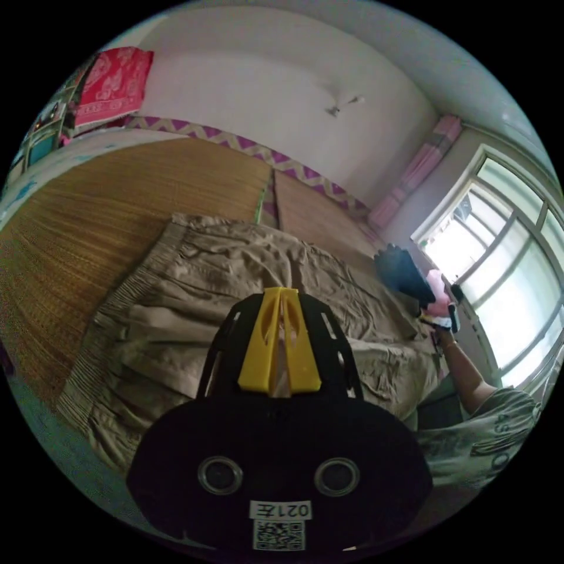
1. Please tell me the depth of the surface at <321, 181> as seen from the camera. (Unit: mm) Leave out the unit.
1628
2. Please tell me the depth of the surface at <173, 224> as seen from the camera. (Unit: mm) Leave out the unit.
287
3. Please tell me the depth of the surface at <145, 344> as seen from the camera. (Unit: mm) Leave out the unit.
146
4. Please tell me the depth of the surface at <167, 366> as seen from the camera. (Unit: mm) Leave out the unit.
148
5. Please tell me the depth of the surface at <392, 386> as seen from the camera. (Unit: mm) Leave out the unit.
346
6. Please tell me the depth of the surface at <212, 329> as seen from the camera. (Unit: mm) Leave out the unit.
217
